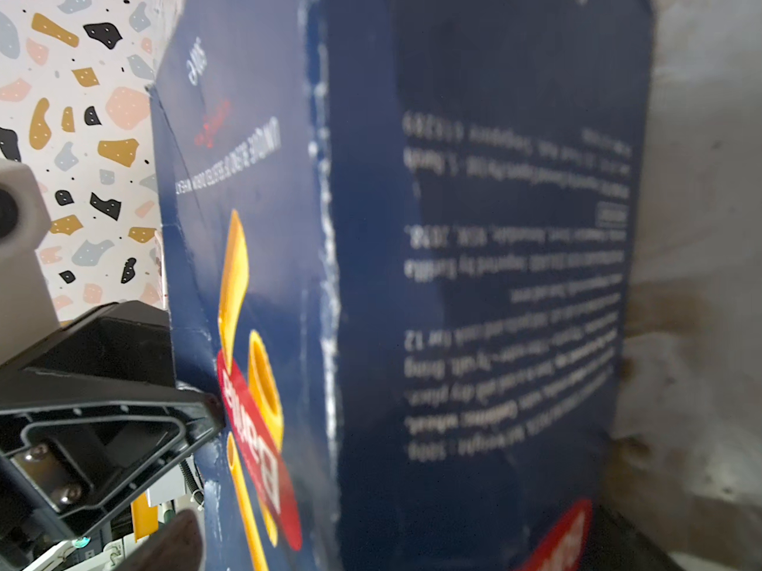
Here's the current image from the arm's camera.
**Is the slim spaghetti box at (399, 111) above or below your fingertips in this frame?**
above

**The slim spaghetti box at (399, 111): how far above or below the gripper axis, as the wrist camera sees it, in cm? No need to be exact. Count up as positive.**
9

